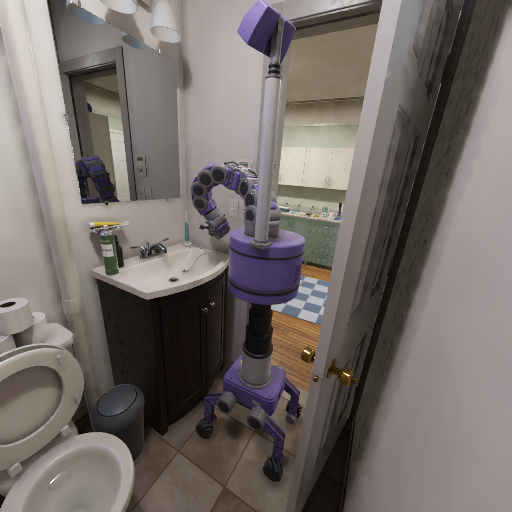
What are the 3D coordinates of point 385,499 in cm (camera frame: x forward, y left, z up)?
(48.8, -27.1, -50.9)

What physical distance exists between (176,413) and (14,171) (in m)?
1.412

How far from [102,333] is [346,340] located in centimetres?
131.3

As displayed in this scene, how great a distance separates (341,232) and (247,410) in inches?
57.42

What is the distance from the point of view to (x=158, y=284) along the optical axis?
4.356 ft

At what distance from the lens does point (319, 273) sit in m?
3.862

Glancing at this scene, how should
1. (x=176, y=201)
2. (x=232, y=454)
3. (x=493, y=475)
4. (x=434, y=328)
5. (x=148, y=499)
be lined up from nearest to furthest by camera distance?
(x=493, y=475)
(x=434, y=328)
(x=148, y=499)
(x=232, y=454)
(x=176, y=201)

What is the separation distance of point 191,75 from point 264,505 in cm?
233.2

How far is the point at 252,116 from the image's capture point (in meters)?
1.306

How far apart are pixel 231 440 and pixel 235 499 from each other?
0.264m

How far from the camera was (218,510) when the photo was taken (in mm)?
1072

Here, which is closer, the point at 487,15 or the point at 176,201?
the point at 487,15

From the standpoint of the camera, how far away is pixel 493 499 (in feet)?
0.654

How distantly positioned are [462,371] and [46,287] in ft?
4.687

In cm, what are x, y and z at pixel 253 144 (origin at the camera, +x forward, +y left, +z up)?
(134.5, 1.4, 64.2)

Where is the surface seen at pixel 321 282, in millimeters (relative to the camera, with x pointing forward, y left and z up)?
(3515, -985, -399)

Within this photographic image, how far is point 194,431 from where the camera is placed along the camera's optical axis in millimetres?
1391

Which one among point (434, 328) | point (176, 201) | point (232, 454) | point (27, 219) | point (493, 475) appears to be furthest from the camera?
point (176, 201)

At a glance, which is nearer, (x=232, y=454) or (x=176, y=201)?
(x=232, y=454)

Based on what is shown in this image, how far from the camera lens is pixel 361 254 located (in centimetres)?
68.7

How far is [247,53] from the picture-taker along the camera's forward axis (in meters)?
1.232

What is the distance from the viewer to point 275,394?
1.209 m

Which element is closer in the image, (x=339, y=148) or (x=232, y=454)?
(x=232, y=454)
